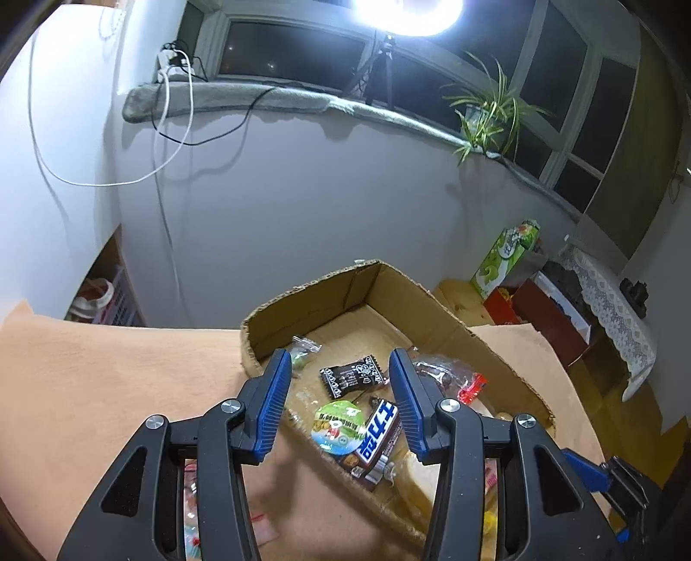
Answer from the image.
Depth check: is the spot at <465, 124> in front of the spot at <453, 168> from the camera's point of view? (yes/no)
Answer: yes
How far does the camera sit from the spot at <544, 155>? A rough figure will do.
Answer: 136 cm
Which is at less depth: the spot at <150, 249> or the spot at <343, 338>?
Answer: the spot at <343, 338>
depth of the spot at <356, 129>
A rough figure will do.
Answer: 48 cm
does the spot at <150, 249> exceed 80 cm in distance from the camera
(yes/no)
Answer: no
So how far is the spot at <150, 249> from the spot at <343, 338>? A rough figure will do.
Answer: 58 cm
